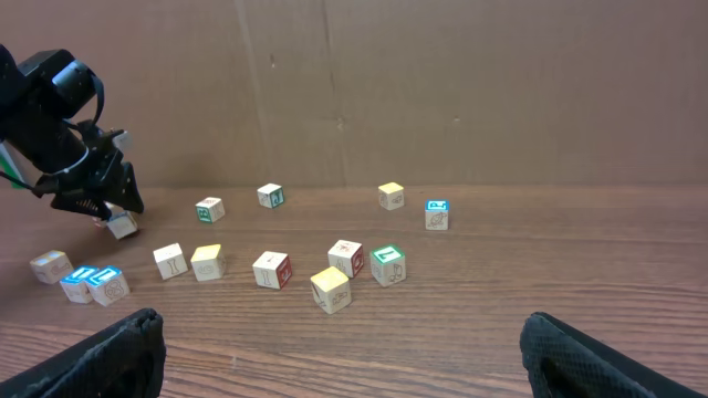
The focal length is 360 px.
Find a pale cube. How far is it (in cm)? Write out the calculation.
Location: (345, 254)
Edges: (332, 246), (362, 265)
Apparent span = √((362 - 332)² + (265 - 246)²) = 36 px
Physical span ≈ 4.1 cm
Depth = focal length × physical span / apparent span = 360 × 4.1 / 36 = 41.0 cm
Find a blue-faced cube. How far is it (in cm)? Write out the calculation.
Location: (436, 206)
Edges: (436, 200), (436, 229)
Apparent span = 229 - 200 = 29 px
Physical span ≈ 3.9 cm
Depth = focal length × physical span / apparent span = 360 × 3.9 / 29 = 48.4 cm
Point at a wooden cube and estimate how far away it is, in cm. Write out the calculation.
Location: (330, 281)
Edges: (322, 271), (341, 308)
Apparent span = √((341 - 322)² + (308 - 271)²) = 42 px
Physical span ≈ 4.2 cm
Depth = focal length × physical span / apparent span = 360 × 4.2 / 42 = 36.0 cm
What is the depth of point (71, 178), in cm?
45.1
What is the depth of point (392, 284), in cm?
39.4
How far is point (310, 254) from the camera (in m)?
0.464
